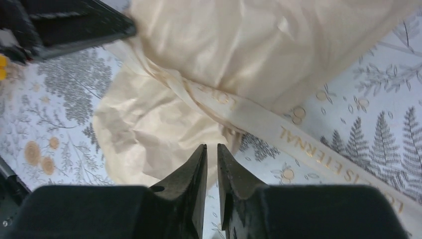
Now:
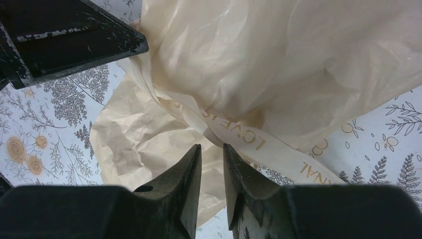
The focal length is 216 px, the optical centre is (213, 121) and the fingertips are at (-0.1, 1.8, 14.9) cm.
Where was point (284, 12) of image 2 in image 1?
out of view
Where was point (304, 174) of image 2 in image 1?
[284, 139]
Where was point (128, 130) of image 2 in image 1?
[124, 114]
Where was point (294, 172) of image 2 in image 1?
[274, 137]
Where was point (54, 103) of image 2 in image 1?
[65, 106]
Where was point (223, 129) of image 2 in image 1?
[208, 98]
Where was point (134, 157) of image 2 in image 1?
[130, 136]
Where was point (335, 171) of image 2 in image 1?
[315, 136]
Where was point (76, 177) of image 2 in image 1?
[83, 173]
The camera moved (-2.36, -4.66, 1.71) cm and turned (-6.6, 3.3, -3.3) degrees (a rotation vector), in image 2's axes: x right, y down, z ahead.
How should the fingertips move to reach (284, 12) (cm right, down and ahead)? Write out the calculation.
Same point in image 1: out of view, so can't triangulate
Depth by eye ~ 13.4 cm
Right of the camera ~ 4.5 cm
Down from the camera ~ -6.9 cm
From the fingertips = (right, down, depth) - fingertips = (4.5, -6.9, 13.4) - (-0.1, 1.8, 14.9) = (4.6, -8.7, -1.5) cm
Between the fingers? no
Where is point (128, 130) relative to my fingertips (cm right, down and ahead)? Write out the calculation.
Same point in image 1: (124, 114)
Lens distortion: small
Without the rotation = (124, 114) rotated by (6.6, -3.3, 3.3) degrees = (109, 83)
Parallax in y = 83 - 130 = -47 px
Pixels from centre = 83 - 121 = -38 px
Depth = (focal length * move down - pixels from centre * move ahead) / parallax = (216 * (-4.66) - (-38) * 1.71) / (-47) = (-1006.56 - (-64.98)) / (-47) = -941.58 / (-47) = 20.0 cm
Right of the camera = (x - centre x) * depth / focal length = (128 - 213) * 20.0 / 216 = -7.9 cm
Down from the camera = (y - centre y) * depth / focal length = (130 - 121) * 20.0 / 216 = 0.8 cm
From the fingertips = (right, down, depth) - fingertips = (-7.9, 0.8, 20.0) - (-0.1, 1.8, 14.9) = (-7.8, -1.0, 5.1) cm
Between the fingers? no
